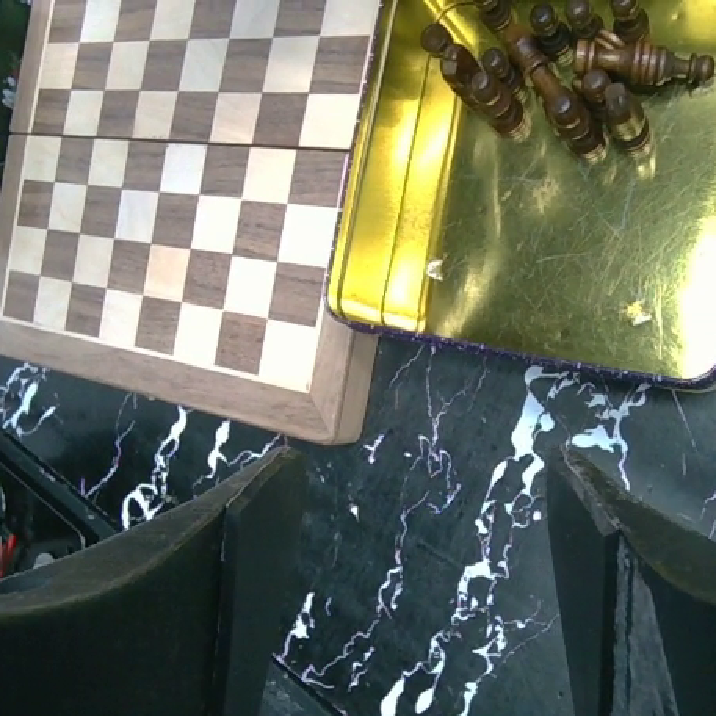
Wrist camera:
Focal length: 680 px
Is the gold tin at [535, 254] leftward or rightward of the gripper? right
What left-right shift would put the TCP in line with the checkered wooden board at [221, 71], in cm? left: 11.7
What forward distance along the tool axis separates the fingertips from the checkered wooden board at [221, 71], in cm? 28.9
